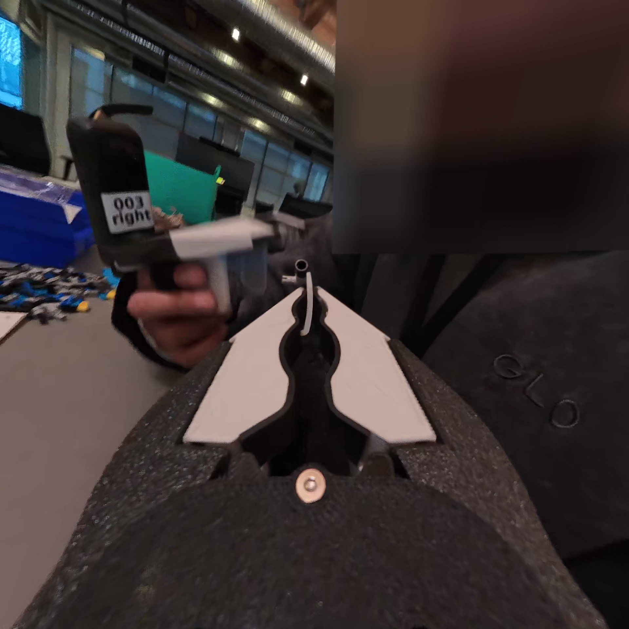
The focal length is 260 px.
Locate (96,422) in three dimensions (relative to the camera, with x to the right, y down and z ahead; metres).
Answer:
(-0.165, 0.082, 0.201)

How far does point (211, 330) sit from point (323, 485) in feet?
0.635

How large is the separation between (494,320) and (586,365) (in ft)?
0.210

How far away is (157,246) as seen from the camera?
0.160 meters

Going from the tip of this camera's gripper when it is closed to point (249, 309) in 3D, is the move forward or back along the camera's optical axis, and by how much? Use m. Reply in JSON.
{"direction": "forward", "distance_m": 0.205}

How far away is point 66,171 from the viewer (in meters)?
3.049

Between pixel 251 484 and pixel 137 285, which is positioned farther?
pixel 137 285

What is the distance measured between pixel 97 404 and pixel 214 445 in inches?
8.66

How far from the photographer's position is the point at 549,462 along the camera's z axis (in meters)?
0.185

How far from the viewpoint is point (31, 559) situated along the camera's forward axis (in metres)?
0.127

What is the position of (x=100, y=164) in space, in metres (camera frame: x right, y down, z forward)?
(-0.155, -0.108, 0.191)

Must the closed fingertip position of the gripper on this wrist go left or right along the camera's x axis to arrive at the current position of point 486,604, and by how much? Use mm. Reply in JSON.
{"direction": "right", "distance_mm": 25}

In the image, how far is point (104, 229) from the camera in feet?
0.696

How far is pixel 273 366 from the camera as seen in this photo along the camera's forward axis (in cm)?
8.4

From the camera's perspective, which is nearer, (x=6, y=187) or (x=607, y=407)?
(x=607, y=407)

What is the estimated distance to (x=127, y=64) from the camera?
495.1cm

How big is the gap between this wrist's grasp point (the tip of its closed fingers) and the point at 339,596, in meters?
0.127

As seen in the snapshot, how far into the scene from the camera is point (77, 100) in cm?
493.5

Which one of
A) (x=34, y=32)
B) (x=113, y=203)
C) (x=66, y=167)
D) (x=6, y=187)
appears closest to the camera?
(x=113, y=203)

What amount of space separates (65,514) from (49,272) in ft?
1.194

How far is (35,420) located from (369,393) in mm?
247

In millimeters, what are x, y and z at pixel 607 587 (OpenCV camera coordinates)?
(177, 164, 159)

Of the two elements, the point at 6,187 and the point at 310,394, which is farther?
the point at 6,187

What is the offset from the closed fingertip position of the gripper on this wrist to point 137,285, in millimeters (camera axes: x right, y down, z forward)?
(-138, -8, 53)

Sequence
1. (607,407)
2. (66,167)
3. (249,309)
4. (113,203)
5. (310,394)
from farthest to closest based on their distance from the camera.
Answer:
(66,167), (249,309), (310,394), (113,203), (607,407)

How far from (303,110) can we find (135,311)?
595.6 cm

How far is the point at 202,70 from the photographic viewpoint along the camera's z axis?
187.34 inches
